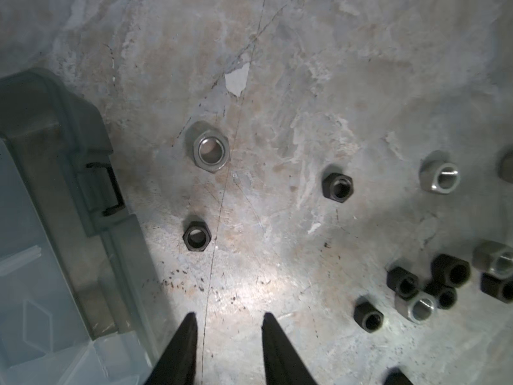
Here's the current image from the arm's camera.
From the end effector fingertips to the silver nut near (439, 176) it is 0.18 meters.
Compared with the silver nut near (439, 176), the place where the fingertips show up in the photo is lower.
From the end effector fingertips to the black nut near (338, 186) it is 0.12 meters.
